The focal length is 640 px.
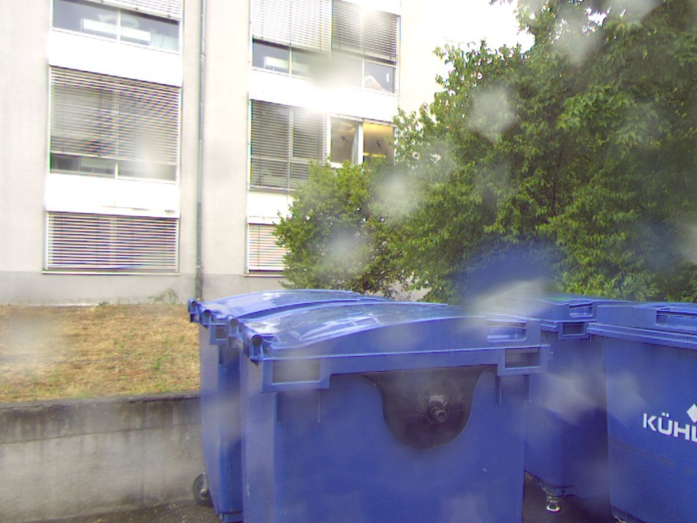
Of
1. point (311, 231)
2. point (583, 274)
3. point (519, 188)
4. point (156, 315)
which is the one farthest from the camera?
point (311, 231)

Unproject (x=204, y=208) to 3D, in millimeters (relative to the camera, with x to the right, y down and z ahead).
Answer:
(-3484, -1263, 16872)

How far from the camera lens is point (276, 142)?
1763cm

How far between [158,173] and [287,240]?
180 inches

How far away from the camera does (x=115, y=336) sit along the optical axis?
803 centimetres

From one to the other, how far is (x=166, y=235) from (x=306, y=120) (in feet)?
15.4

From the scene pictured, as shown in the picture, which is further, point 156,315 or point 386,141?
point 156,315

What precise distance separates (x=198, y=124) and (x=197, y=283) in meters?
3.79

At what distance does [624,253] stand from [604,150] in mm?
1099

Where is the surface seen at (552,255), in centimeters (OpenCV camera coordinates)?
(246, -7, 747)

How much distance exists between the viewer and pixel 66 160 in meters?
15.8

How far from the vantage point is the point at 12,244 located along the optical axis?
602 inches

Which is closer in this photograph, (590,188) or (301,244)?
(590,188)

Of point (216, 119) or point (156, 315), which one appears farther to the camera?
point (216, 119)

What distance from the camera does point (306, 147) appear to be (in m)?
18.2

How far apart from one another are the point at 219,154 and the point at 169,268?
301 cm

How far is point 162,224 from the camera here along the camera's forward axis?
647 inches

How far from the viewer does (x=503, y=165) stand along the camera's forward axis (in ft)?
25.5

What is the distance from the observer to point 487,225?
23.9ft

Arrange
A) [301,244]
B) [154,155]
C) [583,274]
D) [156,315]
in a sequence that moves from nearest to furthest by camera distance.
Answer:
[583,274], [156,315], [301,244], [154,155]

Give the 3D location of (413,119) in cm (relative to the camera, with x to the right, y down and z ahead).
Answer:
(95, -198, 933)

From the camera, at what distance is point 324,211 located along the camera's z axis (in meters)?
14.3

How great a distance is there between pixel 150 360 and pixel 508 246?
4293 millimetres
